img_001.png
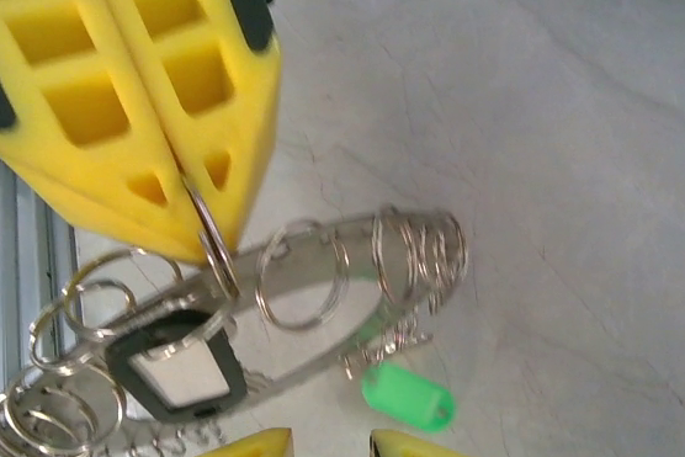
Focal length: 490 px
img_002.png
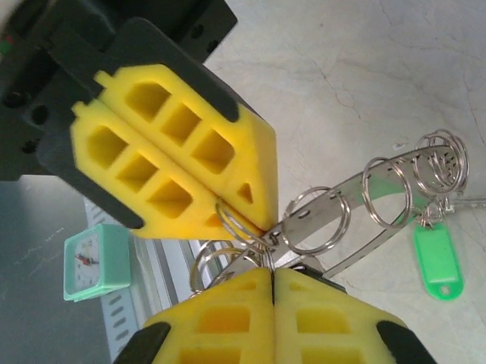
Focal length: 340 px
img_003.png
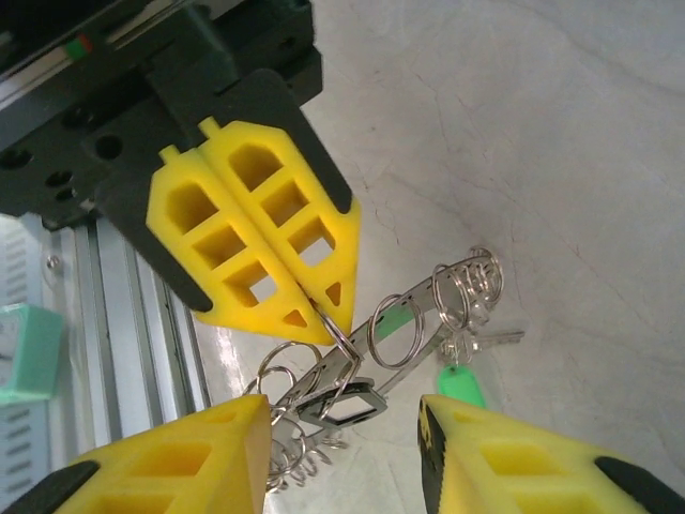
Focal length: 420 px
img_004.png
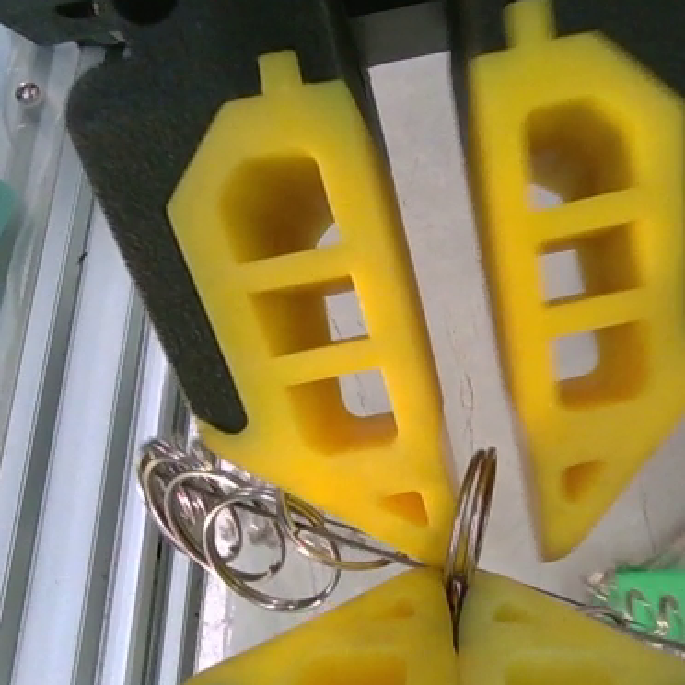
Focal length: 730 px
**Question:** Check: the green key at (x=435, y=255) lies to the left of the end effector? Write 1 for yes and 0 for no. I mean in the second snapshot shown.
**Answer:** 0

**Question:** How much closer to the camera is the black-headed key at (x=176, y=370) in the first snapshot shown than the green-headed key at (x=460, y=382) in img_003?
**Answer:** 13.1 cm

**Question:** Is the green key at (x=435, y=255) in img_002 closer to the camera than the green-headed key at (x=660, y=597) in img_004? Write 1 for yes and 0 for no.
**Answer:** 1

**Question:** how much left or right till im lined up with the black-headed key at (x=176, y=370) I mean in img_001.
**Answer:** 3.4 cm to the left

